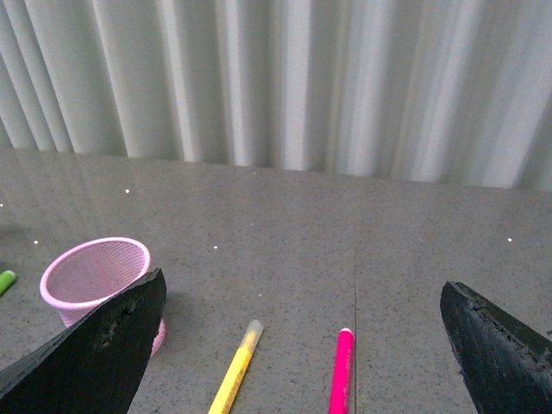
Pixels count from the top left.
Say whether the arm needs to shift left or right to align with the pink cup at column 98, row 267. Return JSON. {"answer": "left"}
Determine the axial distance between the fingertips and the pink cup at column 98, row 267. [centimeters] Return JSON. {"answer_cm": 19.0}
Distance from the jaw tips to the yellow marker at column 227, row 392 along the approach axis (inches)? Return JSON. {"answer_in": 3.9}
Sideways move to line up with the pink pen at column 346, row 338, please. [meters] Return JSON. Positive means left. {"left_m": -0.062}
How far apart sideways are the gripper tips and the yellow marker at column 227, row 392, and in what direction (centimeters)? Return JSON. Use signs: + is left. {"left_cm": 5.0}
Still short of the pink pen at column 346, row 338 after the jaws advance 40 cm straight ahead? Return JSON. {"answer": false}
